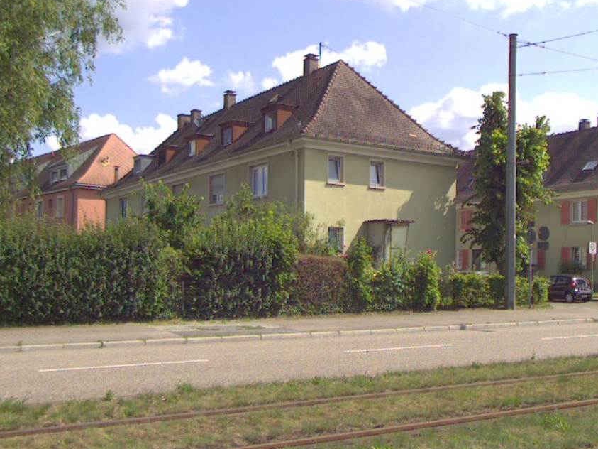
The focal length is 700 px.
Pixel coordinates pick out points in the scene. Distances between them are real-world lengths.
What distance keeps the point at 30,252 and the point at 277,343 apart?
7829mm

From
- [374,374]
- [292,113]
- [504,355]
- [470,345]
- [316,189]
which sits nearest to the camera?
[374,374]

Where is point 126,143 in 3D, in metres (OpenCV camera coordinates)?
(-14.15, -6.32, 57.41)

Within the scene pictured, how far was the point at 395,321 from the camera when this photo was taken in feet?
66.2

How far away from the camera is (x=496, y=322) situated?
21.1m

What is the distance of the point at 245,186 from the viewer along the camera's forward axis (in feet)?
85.4

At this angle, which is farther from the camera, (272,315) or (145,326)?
(272,315)

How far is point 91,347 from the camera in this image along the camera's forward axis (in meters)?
14.2

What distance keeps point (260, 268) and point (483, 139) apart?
14049mm

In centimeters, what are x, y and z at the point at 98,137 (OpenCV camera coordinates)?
(-1633, -678, 5696)

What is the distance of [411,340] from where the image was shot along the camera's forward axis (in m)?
15.2

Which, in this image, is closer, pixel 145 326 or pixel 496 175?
pixel 145 326

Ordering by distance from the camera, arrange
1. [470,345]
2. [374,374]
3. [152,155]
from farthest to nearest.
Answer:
[152,155] > [470,345] > [374,374]

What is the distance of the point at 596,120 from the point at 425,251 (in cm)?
2732

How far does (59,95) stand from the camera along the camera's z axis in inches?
836

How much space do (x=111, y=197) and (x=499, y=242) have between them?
27229 millimetres

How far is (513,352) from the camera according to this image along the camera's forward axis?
12.7 metres

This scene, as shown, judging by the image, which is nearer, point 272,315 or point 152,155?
point 272,315

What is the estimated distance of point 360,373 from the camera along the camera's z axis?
29.8 feet

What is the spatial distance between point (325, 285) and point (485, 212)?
446 inches

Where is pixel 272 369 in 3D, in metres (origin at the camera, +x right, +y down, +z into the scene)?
(-0.41, 2.10, 10.48)

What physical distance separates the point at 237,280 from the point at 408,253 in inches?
454

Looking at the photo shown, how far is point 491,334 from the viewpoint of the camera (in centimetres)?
1663
